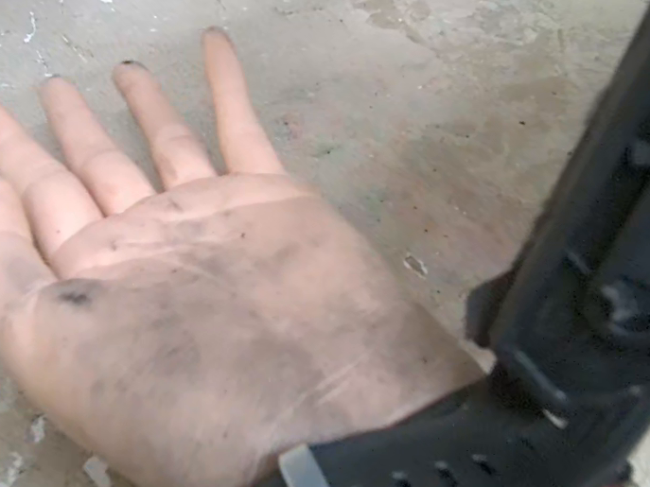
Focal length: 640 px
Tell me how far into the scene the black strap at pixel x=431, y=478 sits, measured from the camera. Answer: Around 0.094 m
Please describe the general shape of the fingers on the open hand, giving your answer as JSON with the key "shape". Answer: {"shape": "long and narrow with rounded tips"}
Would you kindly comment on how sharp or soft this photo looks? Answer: The photo looks rather soft and slightly blurry, with little fine detail.
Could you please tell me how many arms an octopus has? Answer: An octopus has eight arms.
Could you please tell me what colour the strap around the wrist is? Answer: Black
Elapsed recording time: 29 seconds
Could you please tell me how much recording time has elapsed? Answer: The elapsed recording time is 29 seconds.
